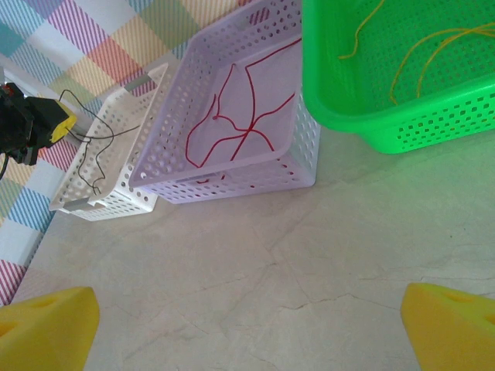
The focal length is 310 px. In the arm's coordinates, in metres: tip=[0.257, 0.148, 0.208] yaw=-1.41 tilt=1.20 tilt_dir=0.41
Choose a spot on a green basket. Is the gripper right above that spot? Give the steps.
Green basket: at (346, 92)
Where the gripper would land: below the image
Error right in the image ≈ 0.037 m
Error up in the image ≈ 0.265 m
Image right, in the arm's axes = (cos(yaw), sin(yaw)) = (cos(-1.41), sin(-1.41)) = (0.160, -0.987)
Image up, in the arm's axes = (-sin(yaw), cos(yaw)) = (0.987, 0.160)
Move = error right * image right + error up * image up = 0.037 * (0.160, -0.987) + 0.265 * (0.987, 0.160) = (0.267, 0.006) m
New position = tip + move = (0.257, 0.148) + (0.267, 0.006) = (0.524, 0.154) m
Distance to move = sqrt(0.267^2 + 0.006^2) = 0.267 m
Lined up (within 0.02 m)? 0.267 >= 0.02, so no
